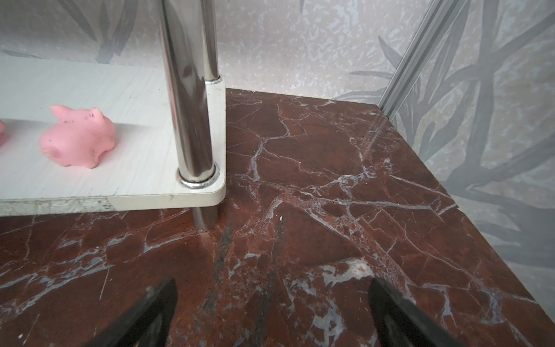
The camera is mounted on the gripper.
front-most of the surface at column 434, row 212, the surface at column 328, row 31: The surface at column 434, row 212.
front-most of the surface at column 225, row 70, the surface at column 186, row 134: The surface at column 186, row 134.
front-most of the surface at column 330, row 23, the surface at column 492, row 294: The surface at column 492, row 294.
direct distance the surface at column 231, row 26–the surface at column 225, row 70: 2.9 inches.
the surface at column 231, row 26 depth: 14.0 inches.
